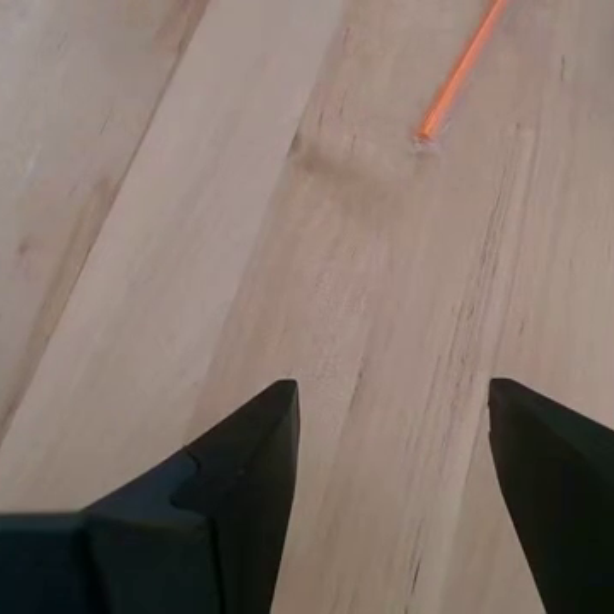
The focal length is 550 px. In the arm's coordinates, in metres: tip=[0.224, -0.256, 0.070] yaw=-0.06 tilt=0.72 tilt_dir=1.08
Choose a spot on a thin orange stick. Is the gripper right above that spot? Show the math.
Thin orange stick: at (447, 94)
Going straight down, the gripper lands at: (301, 435)
Gap right in the image: about 0.055 m
Gap up in the image: about 0.137 m
Image right, in the arm's axes = (cos(yaw), sin(yaw)) = (cos(-0.06), sin(-0.06)) = (0.998, -0.060)
Image up, in the arm's axes = (-sin(yaw), cos(yaw)) = (0.060, 0.998)
Move = gap right * image right + gap up * image up = 0.055 * (0.998, -0.060) + 0.137 * (0.060, 0.998) = (0.063, 0.133) m
New position = tip + move = (0.224, -0.256) + (0.063, 0.133) = (0.287, -0.123) m
Length of the move = sqrt(0.063^2 + 0.133^2) = 0.147 m
Lined up (within 0.02 m)? 0.147 >= 0.02, so no
